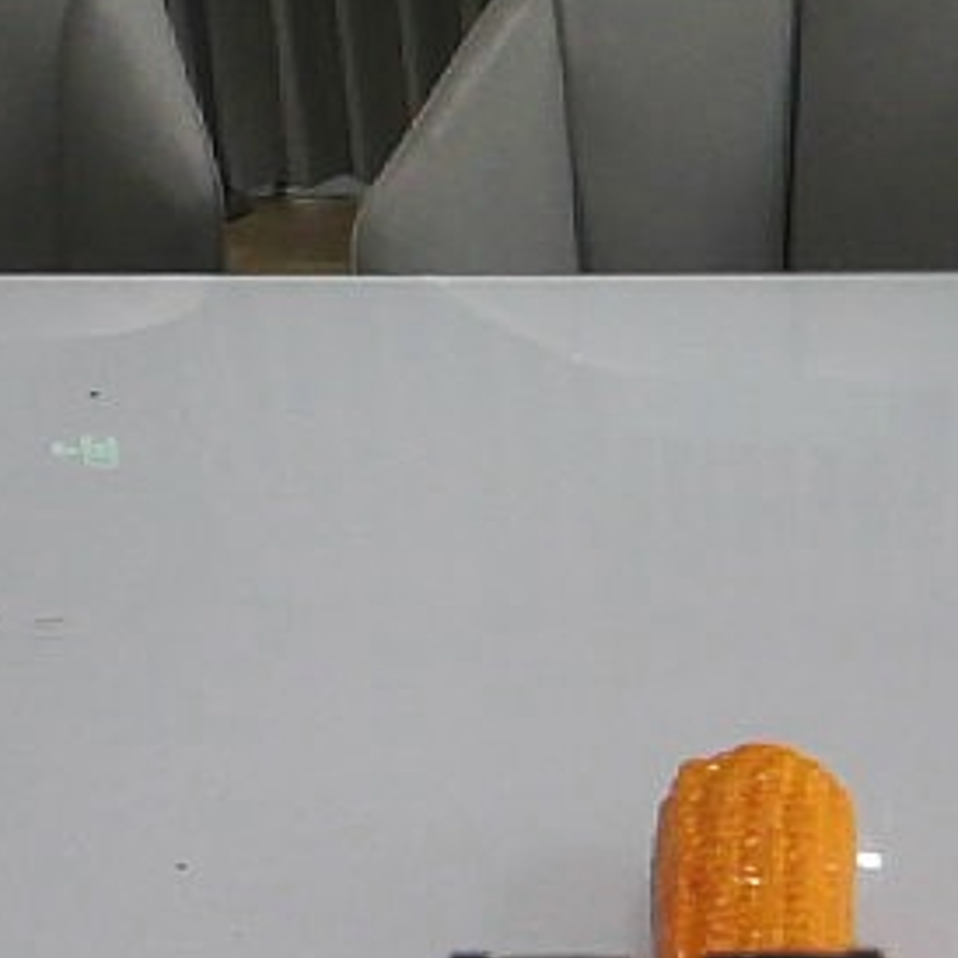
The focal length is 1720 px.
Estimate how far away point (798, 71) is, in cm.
101.6
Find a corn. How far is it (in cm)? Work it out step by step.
Location: (756, 844)
Edge pixels: (652, 900), (854, 900)
Apparent size = 854 − 652 = 202 px
Actual size ≈ 4.3 cm
Distance = focal length × actual size ÷ apparent size = 1720 × 4.3 ÷ 202 = 36.6 cm
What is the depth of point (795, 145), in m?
1.023
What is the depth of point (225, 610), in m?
0.565
